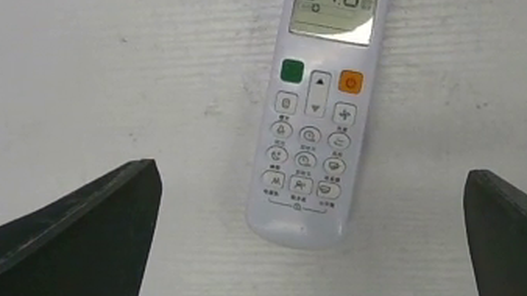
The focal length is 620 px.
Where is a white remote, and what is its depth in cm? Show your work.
Position in the image: (306, 165)
Edge pixels: (272, 77), (370, 95)
Size in pixels = √((370 - 272)² + (95 - 77)²) = 100 px
Actual size ≈ 4.4 cm
Distance = focal length · actual size / size in pixels = 620 · 4.4 / 100 = 27.3 cm
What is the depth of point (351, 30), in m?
0.27
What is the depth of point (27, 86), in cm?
30.2
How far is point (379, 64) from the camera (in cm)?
29.0
